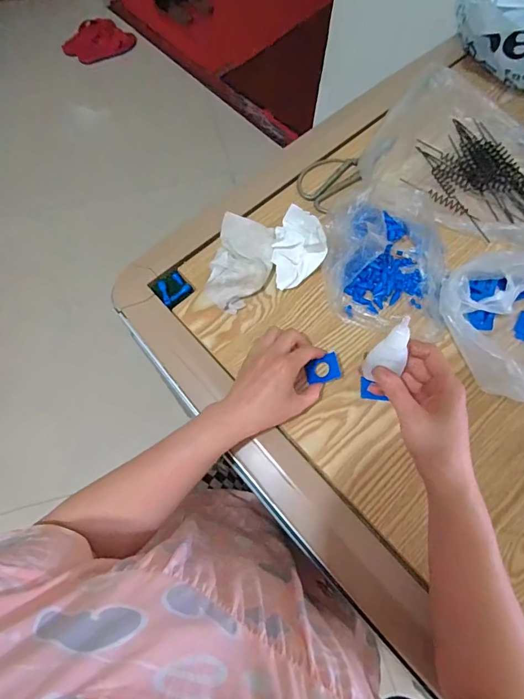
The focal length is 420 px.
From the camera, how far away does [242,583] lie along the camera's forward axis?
380mm

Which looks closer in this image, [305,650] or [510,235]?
[305,650]

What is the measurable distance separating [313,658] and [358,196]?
1.622 feet

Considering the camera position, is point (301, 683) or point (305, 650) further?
point (305, 650)

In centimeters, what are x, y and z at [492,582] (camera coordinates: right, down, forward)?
(18.9, 19.0, 34.4)

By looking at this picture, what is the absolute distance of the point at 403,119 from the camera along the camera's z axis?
0.668 m

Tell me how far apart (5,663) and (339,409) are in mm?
367

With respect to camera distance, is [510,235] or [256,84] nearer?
[510,235]

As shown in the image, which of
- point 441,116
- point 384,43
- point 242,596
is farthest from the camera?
point 384,43

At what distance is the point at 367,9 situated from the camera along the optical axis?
1172 millimetres

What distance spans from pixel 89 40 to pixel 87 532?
8.222 ft

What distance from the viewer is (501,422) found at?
1.620ft

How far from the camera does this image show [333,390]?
0.499 metres

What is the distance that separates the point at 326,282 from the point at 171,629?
403mm

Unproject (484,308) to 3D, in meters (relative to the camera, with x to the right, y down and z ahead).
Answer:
(0.272, -0.050, 0.514)

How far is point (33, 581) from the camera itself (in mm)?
271

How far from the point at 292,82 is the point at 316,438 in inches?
76.78

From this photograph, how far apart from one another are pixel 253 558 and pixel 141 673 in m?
0.248

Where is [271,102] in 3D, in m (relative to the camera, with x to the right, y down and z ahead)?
(0.043, -1.151, 1.962)

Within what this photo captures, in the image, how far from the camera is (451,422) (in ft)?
1.163

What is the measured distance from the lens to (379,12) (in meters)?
1.169

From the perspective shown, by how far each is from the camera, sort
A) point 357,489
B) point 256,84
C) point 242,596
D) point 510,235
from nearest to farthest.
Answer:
point 242,596, point 357,489, point 510,235, point 256,84

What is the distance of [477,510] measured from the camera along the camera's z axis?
13.58 inches
